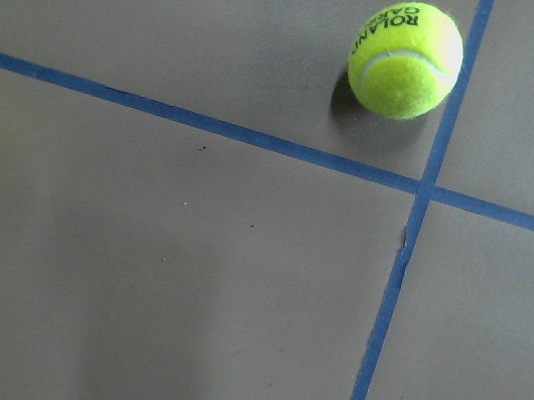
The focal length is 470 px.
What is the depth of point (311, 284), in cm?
33.2
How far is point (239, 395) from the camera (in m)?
0.336
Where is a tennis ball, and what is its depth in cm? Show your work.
Pixel: (404, 64)
Edge pixels: (353, 43), (456, 77)
Size in the image = sqrt((456 - 353)**2 + (77 - 43)**2) = 108 px
Physical size ~ 6.4 cm
Distance = focal length * physical size / size in the image = 470 * 6.4 / 108 = 27.9 cm
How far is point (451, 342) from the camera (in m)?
0.332
